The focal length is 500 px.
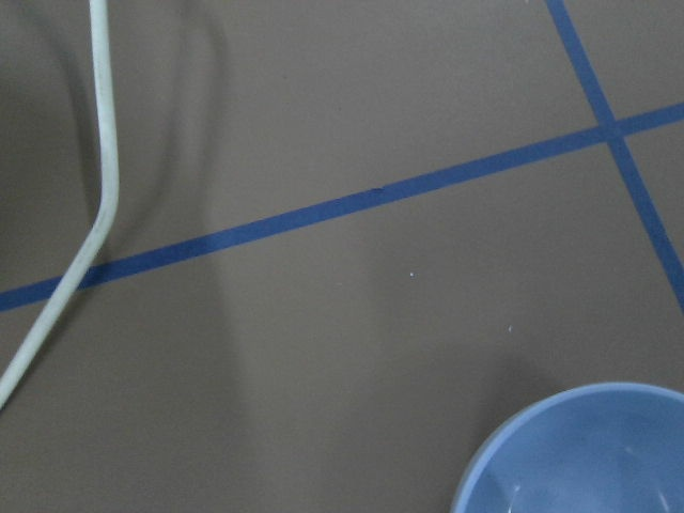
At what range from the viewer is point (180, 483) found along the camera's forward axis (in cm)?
22.3

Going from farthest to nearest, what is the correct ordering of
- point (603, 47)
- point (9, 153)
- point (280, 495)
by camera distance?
point (603, 47), point (9, 153), point (280, 495)

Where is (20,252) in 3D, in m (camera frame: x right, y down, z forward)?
(-0.156, -0.003, 0.240)

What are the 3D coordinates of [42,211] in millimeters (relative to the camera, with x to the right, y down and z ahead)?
(-148, -23, 244)

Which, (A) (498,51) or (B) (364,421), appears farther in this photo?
(A) (498,51)

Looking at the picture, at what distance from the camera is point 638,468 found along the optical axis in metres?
0.224

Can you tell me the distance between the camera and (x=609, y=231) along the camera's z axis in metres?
0.250

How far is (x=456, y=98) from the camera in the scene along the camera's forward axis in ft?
0.846

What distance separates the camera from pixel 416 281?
0.239 metres

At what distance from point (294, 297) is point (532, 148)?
0.472ft

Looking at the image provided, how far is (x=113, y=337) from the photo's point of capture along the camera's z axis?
23.4 cm

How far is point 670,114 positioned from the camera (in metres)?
0.261

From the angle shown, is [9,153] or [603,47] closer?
[9,153]

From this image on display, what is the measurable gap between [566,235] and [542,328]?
4.9cm

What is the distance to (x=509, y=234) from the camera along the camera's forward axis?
24.8cm

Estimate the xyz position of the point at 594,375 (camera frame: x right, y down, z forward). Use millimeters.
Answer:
(121, 56, 238)

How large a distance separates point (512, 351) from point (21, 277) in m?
0.239

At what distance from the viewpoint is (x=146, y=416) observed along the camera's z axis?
0.749 feet

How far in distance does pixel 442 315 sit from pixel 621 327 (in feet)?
0.290

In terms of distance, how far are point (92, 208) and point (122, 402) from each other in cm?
9.6

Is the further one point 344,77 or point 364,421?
point 344,77

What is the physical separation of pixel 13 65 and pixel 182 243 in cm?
13.1

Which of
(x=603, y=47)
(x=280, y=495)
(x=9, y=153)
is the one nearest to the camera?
(x=280, y=495)
